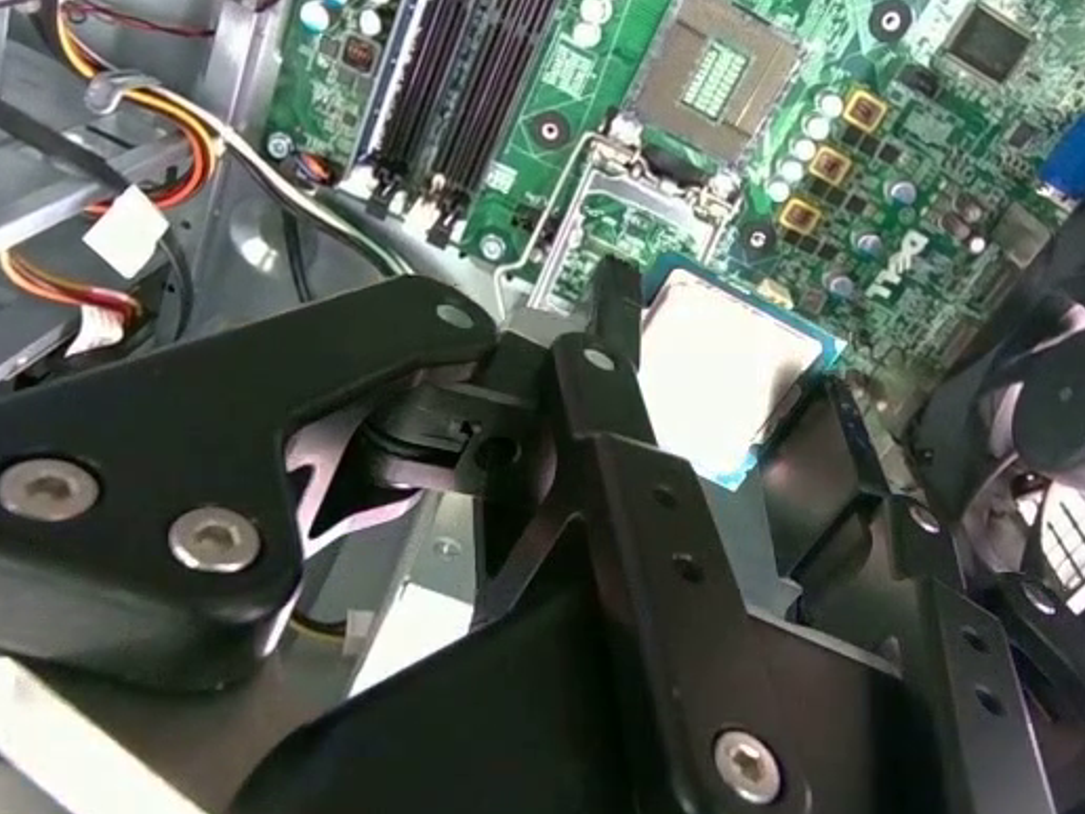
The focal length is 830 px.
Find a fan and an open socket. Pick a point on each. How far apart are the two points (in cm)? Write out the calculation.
Fan: pixel (1079, 398), depth ≈ 19.0 cm
Open socket: pixel (722, 76), depth ≈ 24.8 cm
Offset across the image ≈ 12.4 cm
Depth offset = 24.8 - 19.0 = 5.8 cm
Straight-line distance = √(offset across the image² + depth offset²) = √(12.4² + 5.8²) = 13.7 cm
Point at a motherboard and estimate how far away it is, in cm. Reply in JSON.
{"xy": [930, 108], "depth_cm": 25.2}
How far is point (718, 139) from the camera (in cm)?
25.6
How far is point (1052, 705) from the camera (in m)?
0.106
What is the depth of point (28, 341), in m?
0.218
